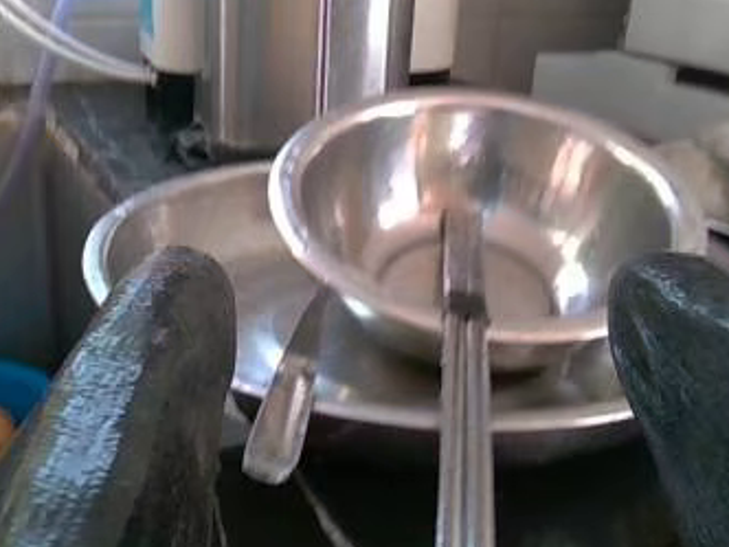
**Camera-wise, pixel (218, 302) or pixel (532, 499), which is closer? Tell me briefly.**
It's pixel (218, 302).

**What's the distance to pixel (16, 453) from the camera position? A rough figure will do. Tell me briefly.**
Depth: 6 cm.

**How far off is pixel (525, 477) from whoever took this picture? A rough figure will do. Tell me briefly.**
About 22 cm from the camera.

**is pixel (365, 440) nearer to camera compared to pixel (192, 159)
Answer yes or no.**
yes

